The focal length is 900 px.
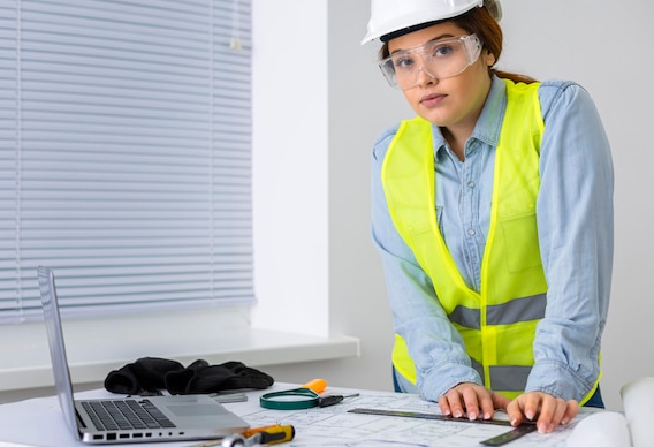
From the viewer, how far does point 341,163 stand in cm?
299

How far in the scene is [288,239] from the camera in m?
3.10

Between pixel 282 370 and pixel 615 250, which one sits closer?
pixel 282 370

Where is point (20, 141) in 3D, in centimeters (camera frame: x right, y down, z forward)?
(-91, -24, 268)

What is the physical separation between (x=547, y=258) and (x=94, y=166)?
5.23 ft

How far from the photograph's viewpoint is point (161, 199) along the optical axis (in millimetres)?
2999

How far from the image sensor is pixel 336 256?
298 cm

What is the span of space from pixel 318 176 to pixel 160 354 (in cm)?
77

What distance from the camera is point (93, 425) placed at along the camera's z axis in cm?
139

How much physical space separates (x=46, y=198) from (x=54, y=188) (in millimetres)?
41

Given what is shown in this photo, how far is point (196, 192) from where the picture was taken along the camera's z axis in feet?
10.2

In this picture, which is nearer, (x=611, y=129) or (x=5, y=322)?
(x=5, y=322)

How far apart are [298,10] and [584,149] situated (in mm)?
1577

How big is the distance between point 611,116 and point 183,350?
7.08 feet

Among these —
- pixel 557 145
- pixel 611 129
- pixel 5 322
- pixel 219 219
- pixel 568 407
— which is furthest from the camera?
pixel 611 129

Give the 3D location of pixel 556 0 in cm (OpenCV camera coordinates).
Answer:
(92, -90, 364)

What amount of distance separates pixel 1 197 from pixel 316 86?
106cm

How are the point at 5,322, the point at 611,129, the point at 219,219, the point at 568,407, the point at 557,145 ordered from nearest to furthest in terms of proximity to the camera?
the point at 568,407
the point at 557,145
the point at 5,322
the point at 219,219
the point at 611,129

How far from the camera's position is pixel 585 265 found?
1.68 meters

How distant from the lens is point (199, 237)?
3.10 metres

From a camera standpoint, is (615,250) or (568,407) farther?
(615,250)

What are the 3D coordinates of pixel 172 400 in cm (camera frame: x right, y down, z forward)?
(-29, 33, 167)

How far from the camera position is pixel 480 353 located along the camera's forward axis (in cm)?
194
